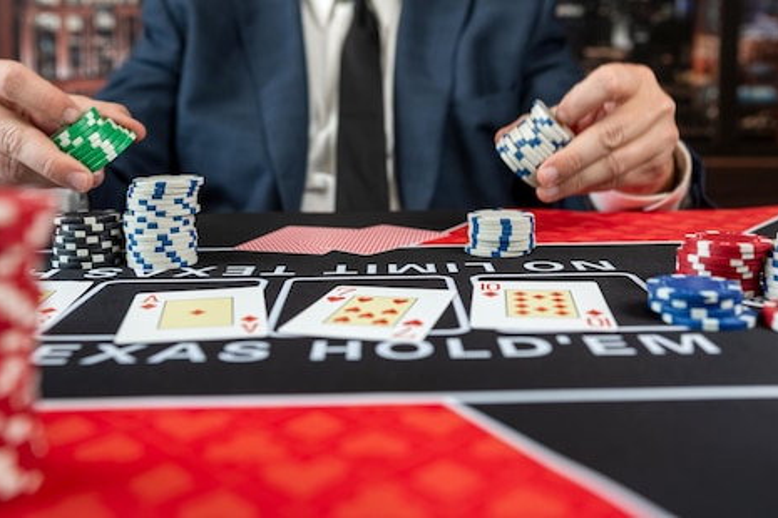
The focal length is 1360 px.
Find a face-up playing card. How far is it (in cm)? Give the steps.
Location: (372, 313)
Endpoints: (278, 330), (447, 306)
Size in pixels = sqrt((447 - 278)**2 + (330 - 306)**2) = 171 px
Actual size ~ 8.8 cm
Depth = focal length * actual size / size in pixels = 1360 * 8.8 / 171 = 70.0 cm
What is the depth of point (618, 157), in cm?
97.7
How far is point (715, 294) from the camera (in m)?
0.673
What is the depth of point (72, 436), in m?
0.574
